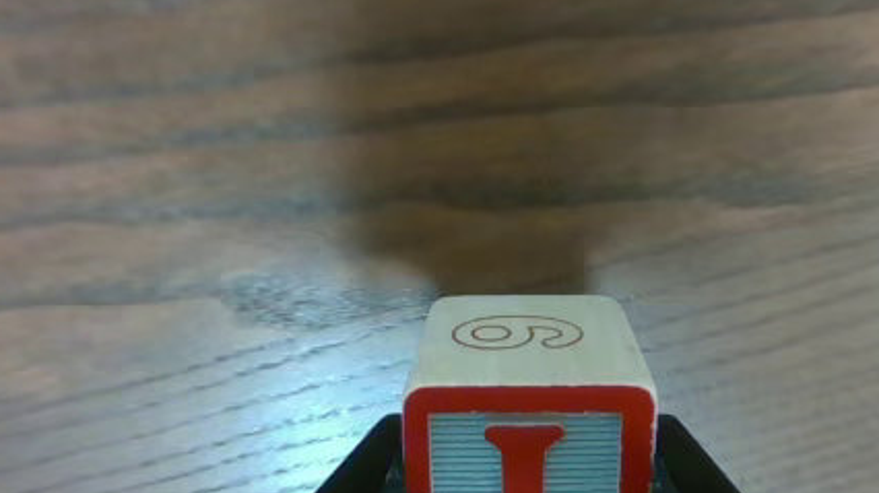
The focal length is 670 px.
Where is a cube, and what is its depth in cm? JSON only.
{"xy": [529, 403], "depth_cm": 8.0}
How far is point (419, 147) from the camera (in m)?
0.121
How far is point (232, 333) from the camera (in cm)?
12.5
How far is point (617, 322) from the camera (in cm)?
10.0
